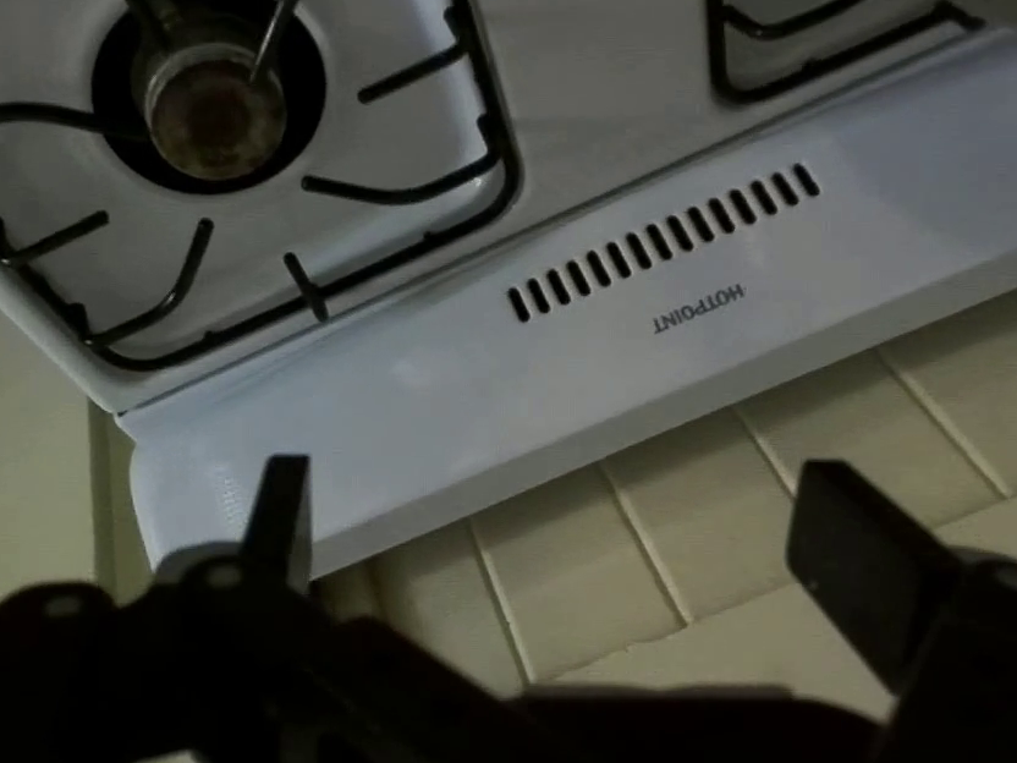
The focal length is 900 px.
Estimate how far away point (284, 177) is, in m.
0.409
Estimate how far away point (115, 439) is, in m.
0.648
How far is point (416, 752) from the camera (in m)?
0.079
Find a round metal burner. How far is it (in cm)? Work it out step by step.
Position in the image: (227, 126)
Edge pixels: (107, 123), (317, 49)
Apparent size = √((317 - 107)² + (123 - 49)²) = 223 px
Physical size ≈ 9.2 cm
Depth = focal length × physical size / apparent size = 900 × 9.2 / 223 = 37.1 cm
